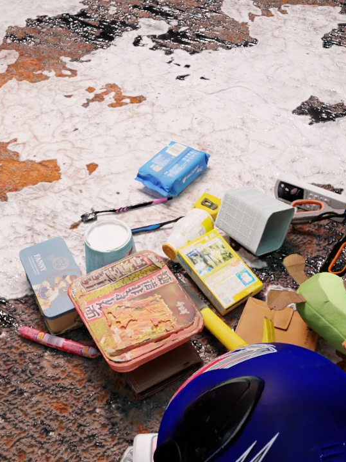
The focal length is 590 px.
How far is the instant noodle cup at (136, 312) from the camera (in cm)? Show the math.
Endpoints: (88, 332), (180, 283)
Real size ≈ 16.3 cm
Size in pixels = √((180 − 88)² + (332 − 283)²) = 104 px
Distance from the camera = focal length × real size / size in pixels = 590 × 16.3 / 104 = 92.5 cm
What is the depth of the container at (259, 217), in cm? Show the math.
Endpoints: (221, 204), (285, 236)
Real size ≈ 13.3 cm
Size in pixels = √((285 − 221)² + (236 − 204)²) = 72 px
Distance from the camera = focal length × real size / size in pixels = 590 × 13.3 / 72 = 109.0 cm
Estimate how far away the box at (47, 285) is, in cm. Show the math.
Endpoints: (40, 242), (74, 329)
Real size ≈ 16.1 cm
Size in pixels = √((74 − 40)² + (329 − 242)²) = 93 px
Distance from the camera = focal length × real size / size in pixels = 590 × 16.1 / 93 = 102.1 cm
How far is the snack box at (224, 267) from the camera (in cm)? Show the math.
Endpoints: (193, 240), (243, 301)
Real size ≈ 13.9 cm
Size in pixels = √((243 − 193)² + (301 − 240)²) = 79 px
Distance from the camera = focal length × real size / size in pixels = 590 × 13.9 / 79 = 103.8 cm
